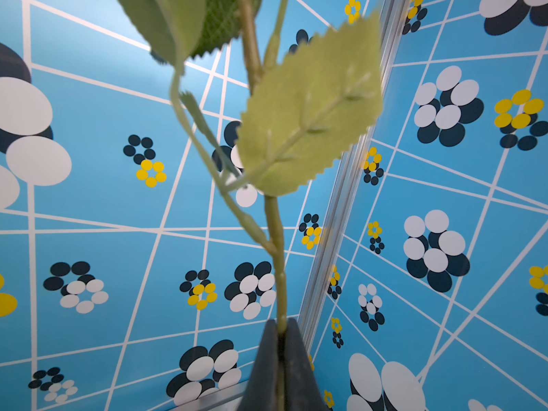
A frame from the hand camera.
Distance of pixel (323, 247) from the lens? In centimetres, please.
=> 54.7 centimetres
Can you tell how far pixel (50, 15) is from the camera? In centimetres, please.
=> 23.5 centimetres
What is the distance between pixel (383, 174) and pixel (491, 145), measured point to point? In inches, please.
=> 6.3 inches
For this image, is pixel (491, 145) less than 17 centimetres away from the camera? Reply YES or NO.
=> NO
